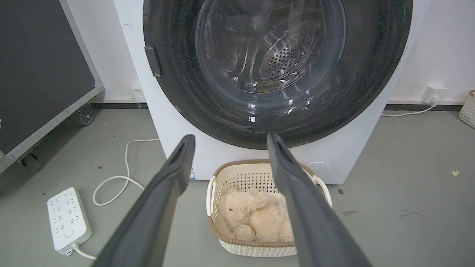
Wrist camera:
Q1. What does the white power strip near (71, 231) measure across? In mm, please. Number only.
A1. 110

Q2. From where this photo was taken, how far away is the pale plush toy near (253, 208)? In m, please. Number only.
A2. 0.473

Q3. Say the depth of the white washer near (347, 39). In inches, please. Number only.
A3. 14.2

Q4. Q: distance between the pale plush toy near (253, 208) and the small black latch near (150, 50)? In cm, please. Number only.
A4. 43.9

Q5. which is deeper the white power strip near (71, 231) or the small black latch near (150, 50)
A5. white power strip

